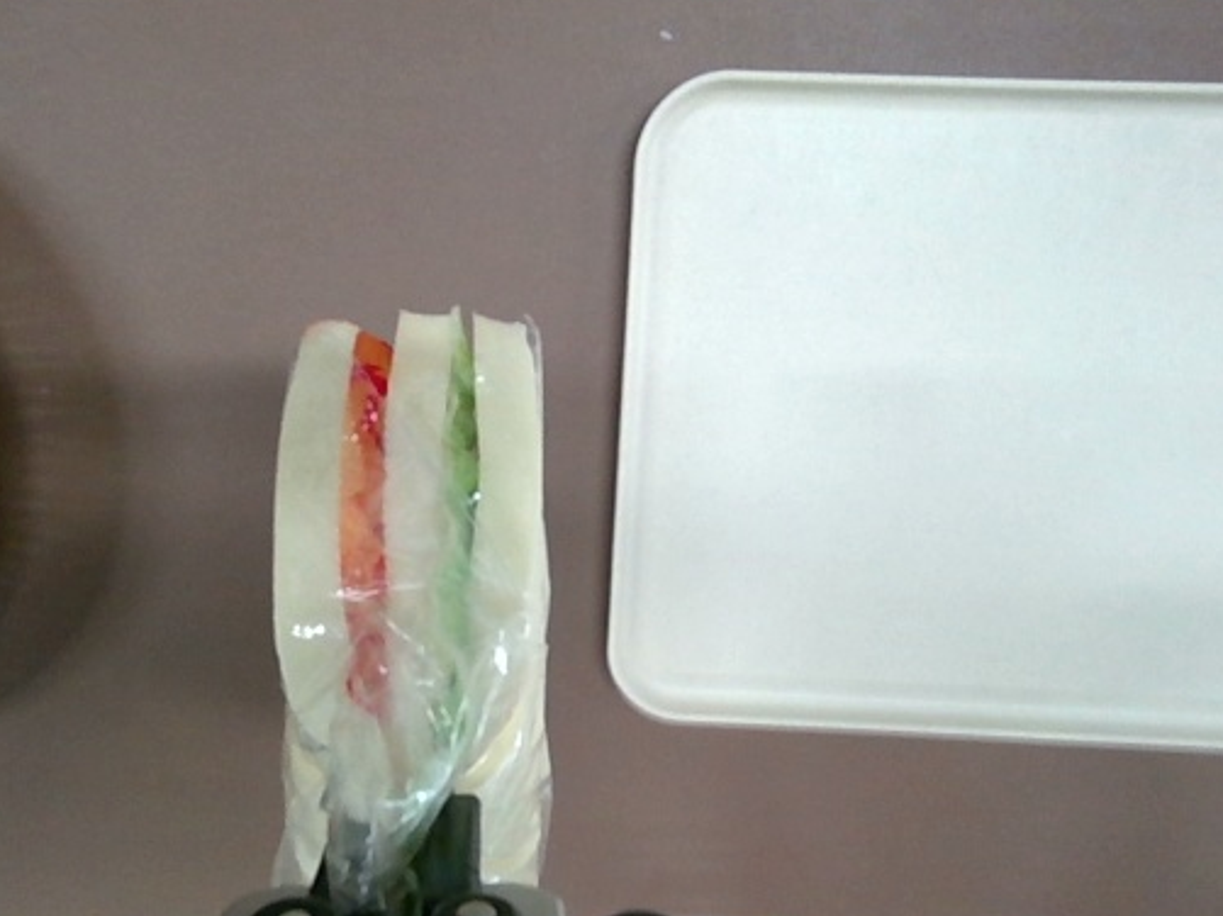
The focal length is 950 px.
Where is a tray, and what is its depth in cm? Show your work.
Location: (968, 386)
Endpoints: (959, 737), (976, 82)
Apparent size = √((976 - 959)² + (737 - 82)²) = 655 px
True size ≈ 27.6 cm
Distance from the camera = focal length · true size / apparent size = 950 · 27.6 / 655 = 40.0 cm
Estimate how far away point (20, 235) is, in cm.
39.0
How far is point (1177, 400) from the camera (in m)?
0.38
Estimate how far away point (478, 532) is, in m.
0.14
